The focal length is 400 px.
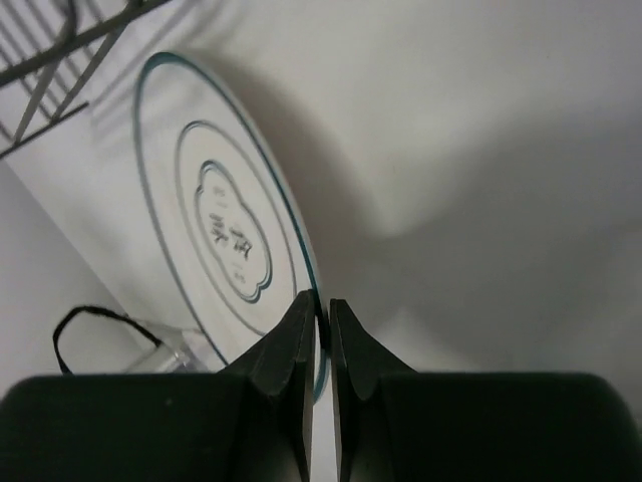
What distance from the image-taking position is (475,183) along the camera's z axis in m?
0.116

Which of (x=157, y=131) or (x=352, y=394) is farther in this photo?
(x=157, y=131)

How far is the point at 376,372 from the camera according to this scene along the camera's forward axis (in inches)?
3.05

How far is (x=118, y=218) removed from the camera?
0.398 m

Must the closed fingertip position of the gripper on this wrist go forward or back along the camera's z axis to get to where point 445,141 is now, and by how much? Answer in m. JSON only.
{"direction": "back", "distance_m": 0.034}

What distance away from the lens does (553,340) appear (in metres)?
0.129

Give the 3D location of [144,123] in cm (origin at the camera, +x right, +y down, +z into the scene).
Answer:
(-10.7, -7.2, 22.8)

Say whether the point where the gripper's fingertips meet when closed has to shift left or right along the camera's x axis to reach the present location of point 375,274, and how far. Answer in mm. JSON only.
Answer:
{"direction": "right", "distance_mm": 23}

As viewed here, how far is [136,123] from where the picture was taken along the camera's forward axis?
236 millimetres

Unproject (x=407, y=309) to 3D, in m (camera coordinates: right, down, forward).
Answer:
(0.034, 0.028, 0.171)

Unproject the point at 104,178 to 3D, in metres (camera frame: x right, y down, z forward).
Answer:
(-0.201, -0.061, 0.353)

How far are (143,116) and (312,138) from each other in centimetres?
13.0

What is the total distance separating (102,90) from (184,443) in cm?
28.1

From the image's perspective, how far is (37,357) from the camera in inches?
29.13

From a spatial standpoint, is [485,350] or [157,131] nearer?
[485,350]

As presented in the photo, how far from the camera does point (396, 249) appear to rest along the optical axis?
6.07 inches

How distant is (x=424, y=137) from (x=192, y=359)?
0.459m

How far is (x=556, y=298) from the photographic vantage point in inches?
4.71

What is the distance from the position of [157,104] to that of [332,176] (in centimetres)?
11.5

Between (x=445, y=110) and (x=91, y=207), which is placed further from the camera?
(x=91, y=207)

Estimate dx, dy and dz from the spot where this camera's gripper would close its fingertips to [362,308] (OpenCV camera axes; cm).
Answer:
(2.0, 0.9, 4.5)

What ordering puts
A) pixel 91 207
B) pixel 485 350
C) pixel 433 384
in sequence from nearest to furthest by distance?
pixel 433 384 → pixel 485 350 → pixel 91 207

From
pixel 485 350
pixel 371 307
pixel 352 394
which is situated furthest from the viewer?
pixel 371 307

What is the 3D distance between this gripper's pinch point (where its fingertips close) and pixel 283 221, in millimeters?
51

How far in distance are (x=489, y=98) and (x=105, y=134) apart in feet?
0.927

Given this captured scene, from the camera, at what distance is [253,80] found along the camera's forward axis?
152mm
